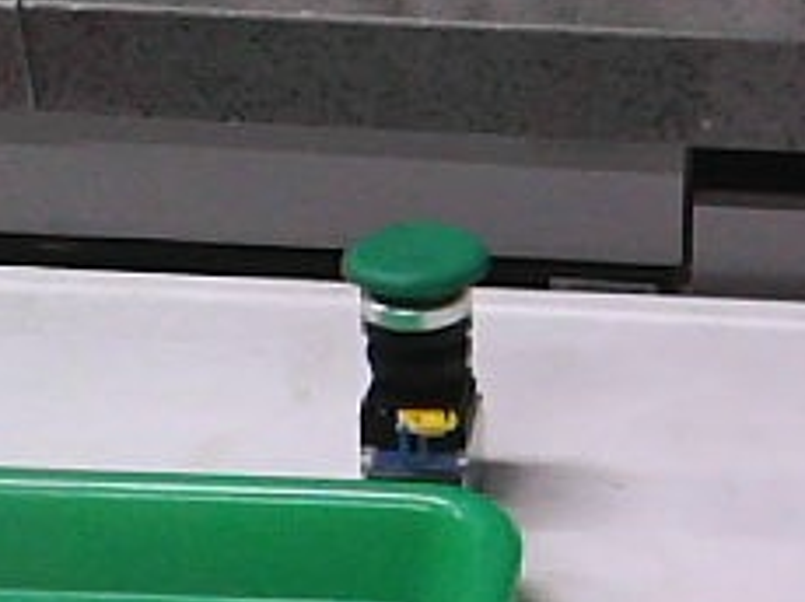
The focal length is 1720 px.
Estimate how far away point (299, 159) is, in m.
0.605
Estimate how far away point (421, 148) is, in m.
0.598
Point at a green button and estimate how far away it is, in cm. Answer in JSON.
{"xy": [411, 264], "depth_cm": 44.6}
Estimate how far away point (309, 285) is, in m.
0.613
